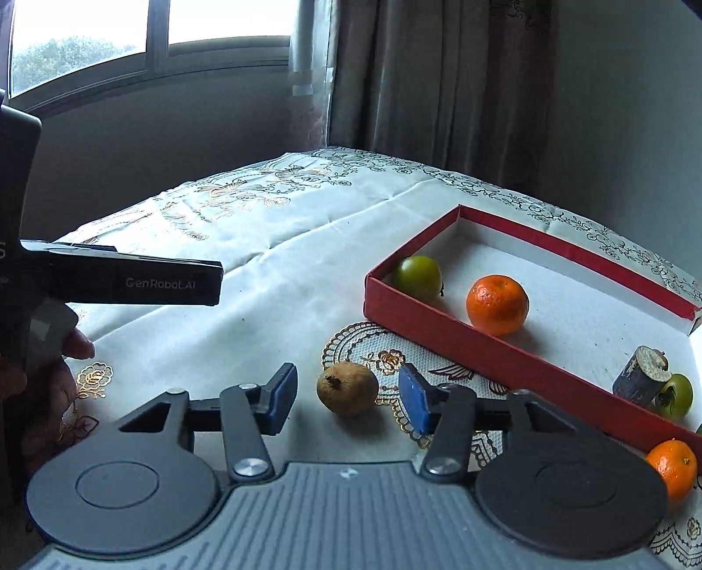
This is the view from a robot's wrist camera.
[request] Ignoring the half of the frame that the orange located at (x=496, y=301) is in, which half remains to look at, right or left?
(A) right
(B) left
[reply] (B) left
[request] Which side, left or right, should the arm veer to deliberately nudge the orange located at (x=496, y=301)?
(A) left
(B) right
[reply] (B) right
